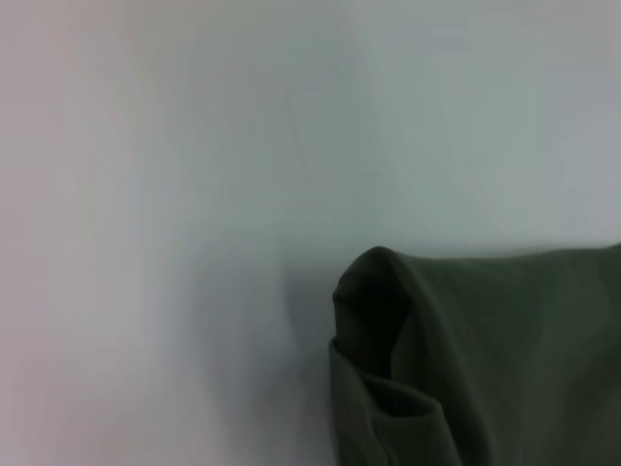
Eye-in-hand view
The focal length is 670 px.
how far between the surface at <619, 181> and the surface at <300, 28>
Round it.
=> Close to 21 cm.
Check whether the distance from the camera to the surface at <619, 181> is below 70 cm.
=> Yes
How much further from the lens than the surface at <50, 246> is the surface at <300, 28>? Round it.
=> Depth difference is 9 cm.
